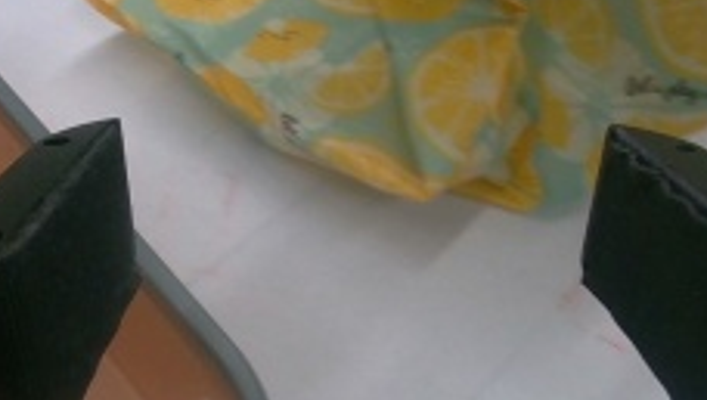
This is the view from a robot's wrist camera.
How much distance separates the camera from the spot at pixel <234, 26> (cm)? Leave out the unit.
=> 24.1
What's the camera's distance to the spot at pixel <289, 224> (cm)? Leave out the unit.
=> 24.3
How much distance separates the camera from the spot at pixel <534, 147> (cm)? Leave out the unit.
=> 23.3
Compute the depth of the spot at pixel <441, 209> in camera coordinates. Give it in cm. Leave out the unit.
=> 25.6
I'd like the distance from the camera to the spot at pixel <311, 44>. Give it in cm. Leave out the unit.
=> 23.7
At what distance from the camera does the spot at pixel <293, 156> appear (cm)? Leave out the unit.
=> 26.0
